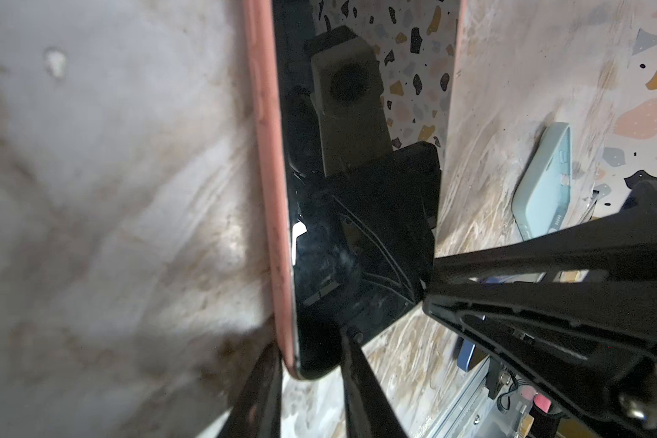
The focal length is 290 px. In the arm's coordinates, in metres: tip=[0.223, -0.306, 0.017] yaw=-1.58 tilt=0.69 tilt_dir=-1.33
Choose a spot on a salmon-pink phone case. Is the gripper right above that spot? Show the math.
Salmon-pink phone case: pixel (265, 109)
Spot straight below the gripper: (310, 362)
Error right in the picture ≈ -0.012 m
Error up in the picture ≈ 0.075 m
Picture right, in the arm's axes = (cos(yaw), sin(yaw)) = (cos(-1.58), sin(-1.58)) = (-0.009, -1.000)
Picture up, in the arm's axes = (-sin(yaw), cos(yaw)) = (1.000, -0.009)
Move = error right * picture right + error up * picture up = -0.012 * (-0.009, -1.000) + 0.075 * (1.000, -0.009) = (0.075, 0.011) m
New position = tip + move = (0.223, -0.306) + (0.075, 0.011) = (0.298, -0.295) m
Length of the move = sqrt(0.075^2 + 0.011^2) = 0.076 m
Lined up (within 0.02 m)? 0.076 >= 0.02, so no
